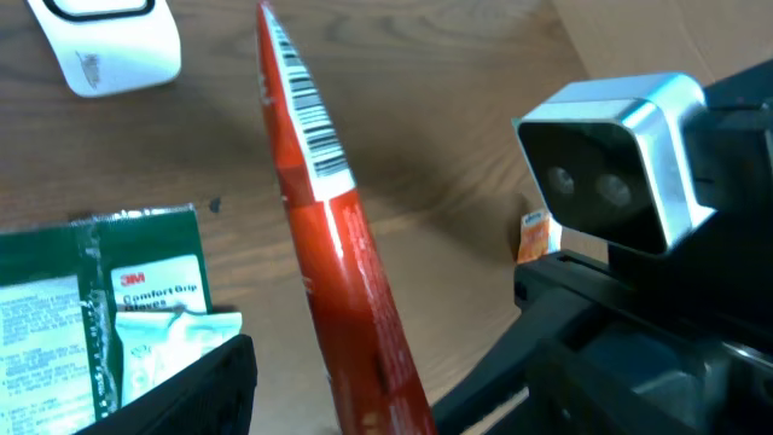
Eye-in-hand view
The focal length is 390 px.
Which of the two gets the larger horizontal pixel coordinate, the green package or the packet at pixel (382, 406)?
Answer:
The packet.
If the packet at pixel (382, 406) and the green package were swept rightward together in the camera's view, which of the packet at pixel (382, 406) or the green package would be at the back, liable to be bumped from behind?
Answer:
The green package.
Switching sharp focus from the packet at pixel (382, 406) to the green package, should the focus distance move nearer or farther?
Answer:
Farther.
